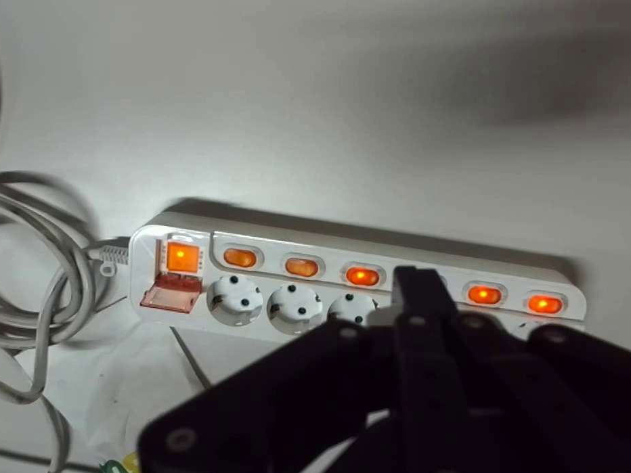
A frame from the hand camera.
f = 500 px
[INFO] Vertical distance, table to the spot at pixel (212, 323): 1.5 in
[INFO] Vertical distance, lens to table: 13.8 in
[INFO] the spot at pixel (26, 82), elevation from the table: 0.0 in
